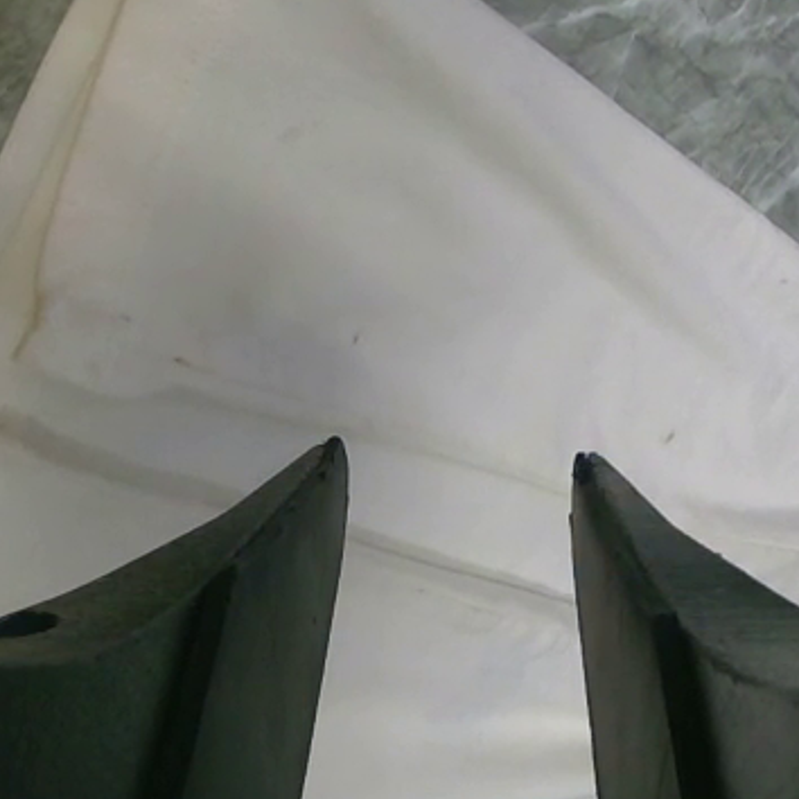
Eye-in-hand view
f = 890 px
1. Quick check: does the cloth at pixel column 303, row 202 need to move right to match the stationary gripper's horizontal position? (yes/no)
yes
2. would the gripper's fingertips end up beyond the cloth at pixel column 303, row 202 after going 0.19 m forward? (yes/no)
yes
